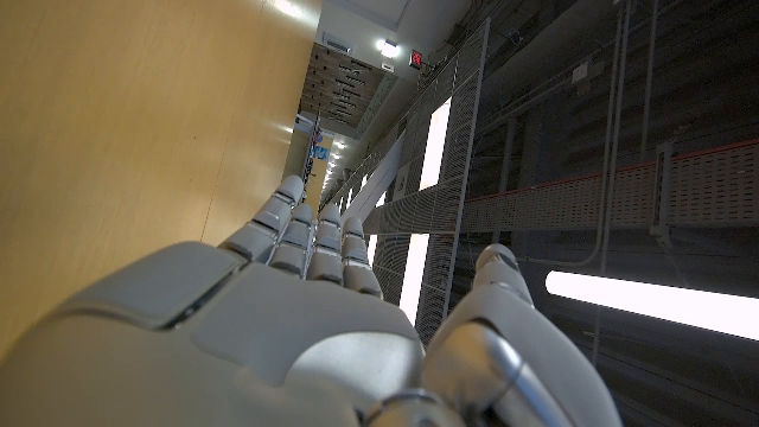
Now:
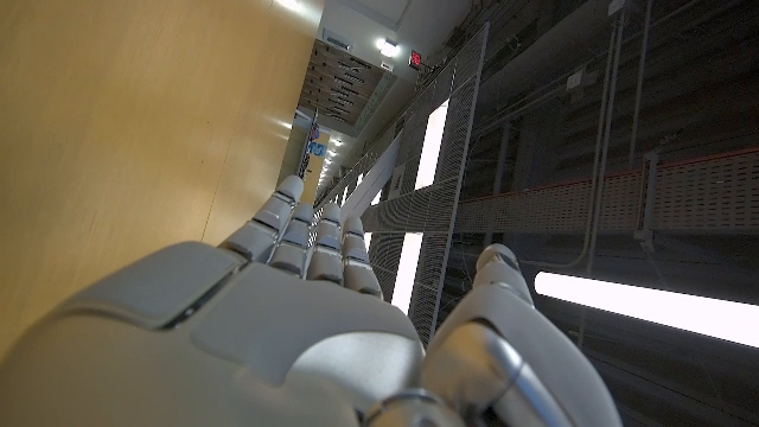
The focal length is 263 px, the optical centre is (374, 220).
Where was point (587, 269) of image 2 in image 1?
[601, 267]
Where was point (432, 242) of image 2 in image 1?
[438, 242]
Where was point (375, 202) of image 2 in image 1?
[380, 203]
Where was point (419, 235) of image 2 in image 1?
[425, 236]
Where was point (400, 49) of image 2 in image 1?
[400, 49]
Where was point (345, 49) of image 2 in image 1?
[345, 51]
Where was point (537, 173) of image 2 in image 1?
[545, 169]
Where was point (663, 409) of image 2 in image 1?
[688, 413]
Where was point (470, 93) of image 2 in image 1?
[472, 90]
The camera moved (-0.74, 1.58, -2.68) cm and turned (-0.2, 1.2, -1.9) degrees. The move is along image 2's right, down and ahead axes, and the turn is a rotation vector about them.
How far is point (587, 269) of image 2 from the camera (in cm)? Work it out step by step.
In image 1: (601, 267)
Lens distortion: small
Corrected for the turn = (601, 267) rotated by (0.2, -1.2, 1.9) degrees = (590, 273)
Parallax in y = 273 - 269 = 4 px, too small to triangulate
Estimated depth: about 166.2 cm
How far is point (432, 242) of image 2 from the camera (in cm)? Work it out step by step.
In image 1: (438, 242)
Lens distortion: small
Corrected for the turn = (438, 242) rotated by (0.2, -1.2, 1.9) degrees = (431, 243)
Parallax in x = 431 - 432 = -1 px, too small to triangulate
Estimated depth: about 312.5 cm
